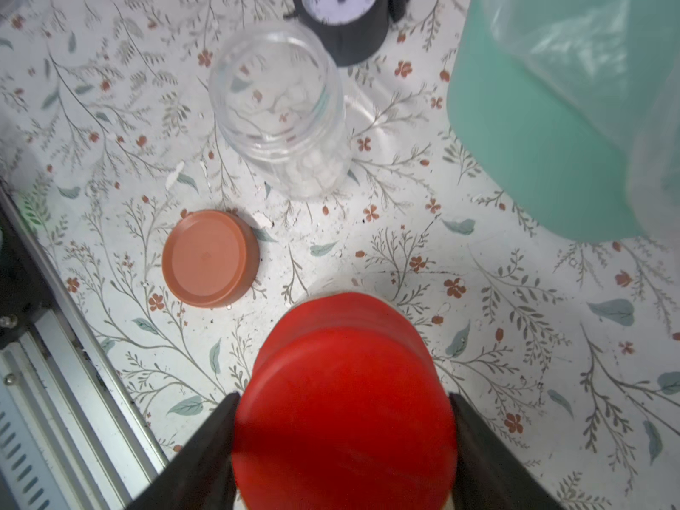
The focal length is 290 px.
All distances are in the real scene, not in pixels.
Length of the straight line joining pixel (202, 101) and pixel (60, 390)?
They're about 0.296 m apart.
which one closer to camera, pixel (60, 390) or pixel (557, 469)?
It's pixel (557, 469).
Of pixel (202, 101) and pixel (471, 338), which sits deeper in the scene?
My answer is pixel (202, 101).
